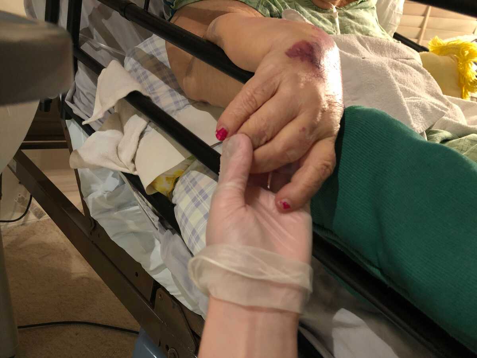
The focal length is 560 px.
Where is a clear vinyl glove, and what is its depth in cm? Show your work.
Position in the image: (253, 241)
Edge pixels: (226, 140), (272, 307)
Size in pixels = √((272 - 226)² + (307 - 140)²) = 173 px
Physical size ≈ 16.8 cm
Distance = focal length · physical size / size in pixels = 560 · 16.8 / 173 = 54.4 cm
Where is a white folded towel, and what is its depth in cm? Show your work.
Position in the image: (388, 78)
Edge pixels: (283, 11), (443, 116)
Size in pixels = √((443 - 283)² + (116 - 11)²) = 191 px
Physical size ≈ 24.6 cm
Distance = focal length · physical size / size in pixels = 560 · 24.6 / 191 = 72.1 cm
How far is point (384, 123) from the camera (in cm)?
56.4
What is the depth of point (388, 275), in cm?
55.5
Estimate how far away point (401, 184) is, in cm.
54.0
